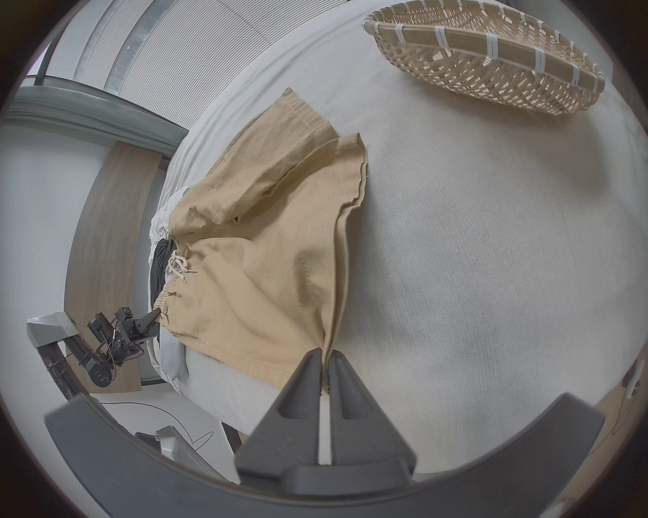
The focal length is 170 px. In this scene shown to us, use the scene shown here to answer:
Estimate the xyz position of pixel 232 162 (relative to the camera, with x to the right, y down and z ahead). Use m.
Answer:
(-0.163, -0.175, 0.268)

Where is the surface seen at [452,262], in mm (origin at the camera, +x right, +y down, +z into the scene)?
(94, 2, 111)

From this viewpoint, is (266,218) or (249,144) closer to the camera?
(266,218)

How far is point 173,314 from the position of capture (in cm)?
26.3

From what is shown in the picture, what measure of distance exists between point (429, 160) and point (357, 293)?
0.433ft

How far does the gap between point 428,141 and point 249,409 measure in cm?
39.9

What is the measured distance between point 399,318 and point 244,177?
0.921 ft

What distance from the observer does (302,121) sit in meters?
0.209

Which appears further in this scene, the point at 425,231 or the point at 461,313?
the point at 425,231

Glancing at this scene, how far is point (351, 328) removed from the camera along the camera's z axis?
14.6cm

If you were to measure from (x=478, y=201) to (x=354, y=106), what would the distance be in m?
0.178

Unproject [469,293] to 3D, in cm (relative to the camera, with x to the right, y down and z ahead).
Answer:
(10.4, 2.4, 10.1)

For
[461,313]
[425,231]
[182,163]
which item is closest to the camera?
[461,313]

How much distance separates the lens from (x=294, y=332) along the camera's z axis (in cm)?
15.4

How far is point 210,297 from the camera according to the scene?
0.234 meters

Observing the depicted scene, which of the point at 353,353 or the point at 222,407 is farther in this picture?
the point at 222,407

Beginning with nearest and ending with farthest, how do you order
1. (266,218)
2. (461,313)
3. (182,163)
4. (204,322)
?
(461,313) < (266,218) < (204,322) < (182,163)

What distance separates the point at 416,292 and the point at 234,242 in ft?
0.707

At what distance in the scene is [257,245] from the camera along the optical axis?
191mm

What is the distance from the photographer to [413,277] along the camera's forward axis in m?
0.125

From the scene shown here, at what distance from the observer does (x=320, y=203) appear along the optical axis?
150 millimetres

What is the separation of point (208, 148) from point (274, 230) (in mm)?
512

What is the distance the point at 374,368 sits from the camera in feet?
0.427
